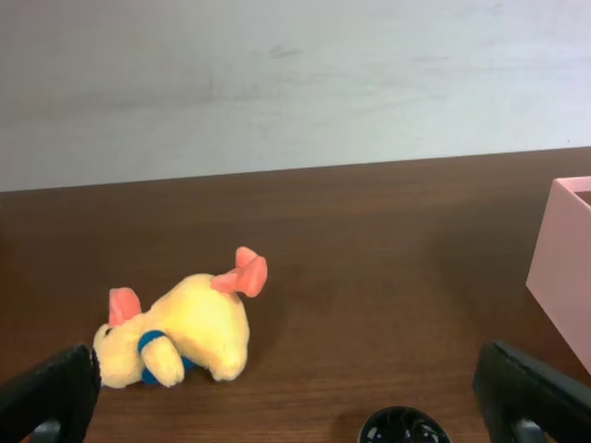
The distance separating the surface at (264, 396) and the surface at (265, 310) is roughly 8.9 cm.
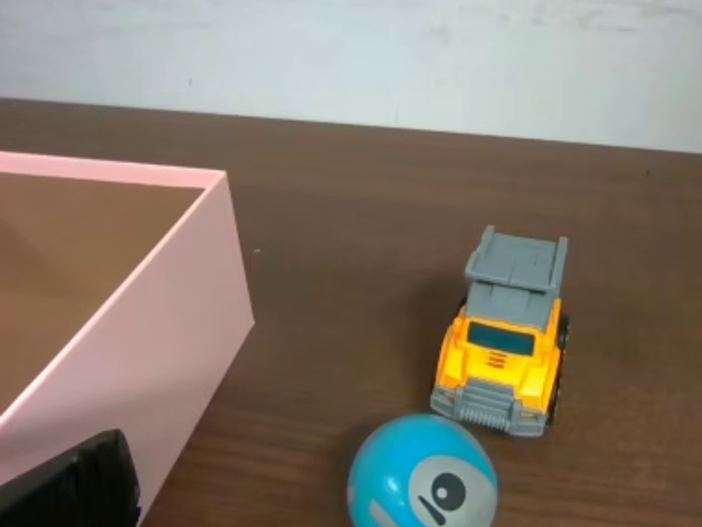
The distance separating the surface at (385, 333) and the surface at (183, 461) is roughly 13.0 cm.
